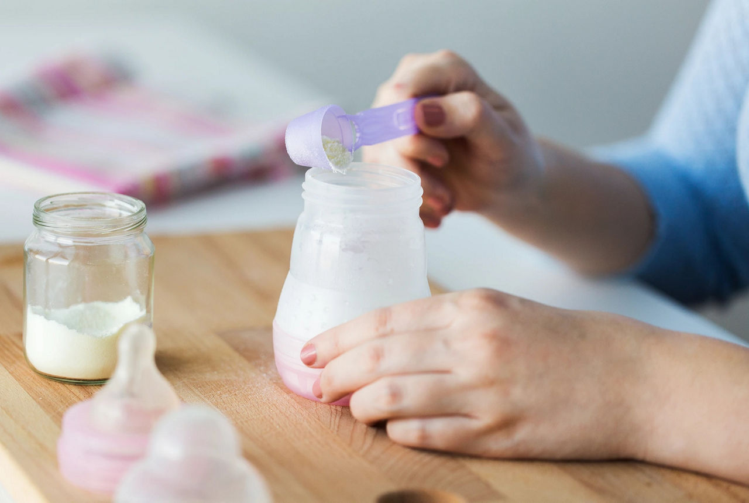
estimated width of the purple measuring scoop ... 24 millimeters
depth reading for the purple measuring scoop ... 694 millimeters
